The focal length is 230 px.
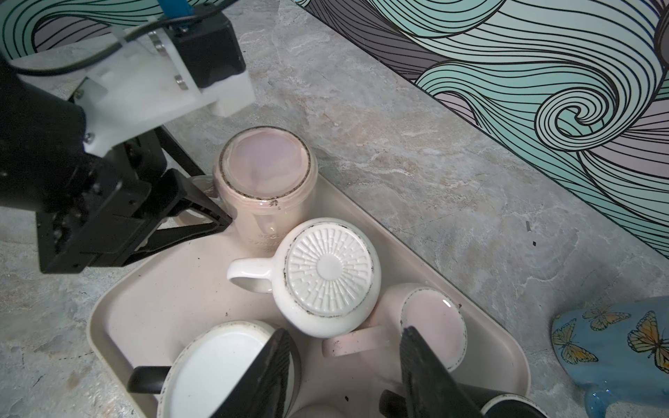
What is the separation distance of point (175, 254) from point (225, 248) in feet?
0.165

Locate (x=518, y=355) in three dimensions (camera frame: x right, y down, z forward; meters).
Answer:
(0.196, 0.158, 0.265)

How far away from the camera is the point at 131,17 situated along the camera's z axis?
45.1cm

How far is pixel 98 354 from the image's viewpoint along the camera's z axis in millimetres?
199

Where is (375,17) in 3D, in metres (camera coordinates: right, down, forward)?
(0.068, -0.378, 0.506)

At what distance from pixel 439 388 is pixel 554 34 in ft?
1.688

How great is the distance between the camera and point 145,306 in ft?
0.752

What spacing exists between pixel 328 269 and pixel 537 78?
0.474 m

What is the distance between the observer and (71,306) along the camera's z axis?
22.1cm

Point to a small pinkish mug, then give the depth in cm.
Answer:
(432,323), 17.1 cm

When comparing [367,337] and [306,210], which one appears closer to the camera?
[367,337]

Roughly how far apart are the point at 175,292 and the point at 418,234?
0.960 ft

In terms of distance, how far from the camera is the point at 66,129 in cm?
11.0

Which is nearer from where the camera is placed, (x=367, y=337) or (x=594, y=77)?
(x=367, y=337)

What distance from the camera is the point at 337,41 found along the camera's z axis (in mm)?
522

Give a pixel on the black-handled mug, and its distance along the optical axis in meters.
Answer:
(217, 365), 0.139 meters

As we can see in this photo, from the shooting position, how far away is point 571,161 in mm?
433

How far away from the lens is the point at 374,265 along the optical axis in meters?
0.198
